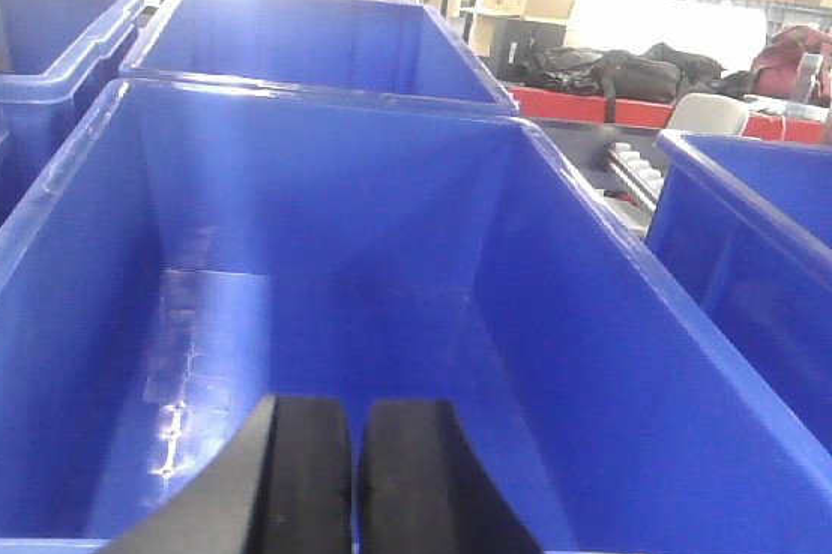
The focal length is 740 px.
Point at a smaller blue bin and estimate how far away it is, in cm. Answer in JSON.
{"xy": [286, 39], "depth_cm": 100.1}
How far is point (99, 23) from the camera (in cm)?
62.4
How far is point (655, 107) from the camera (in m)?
2.234
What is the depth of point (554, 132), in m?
1.101
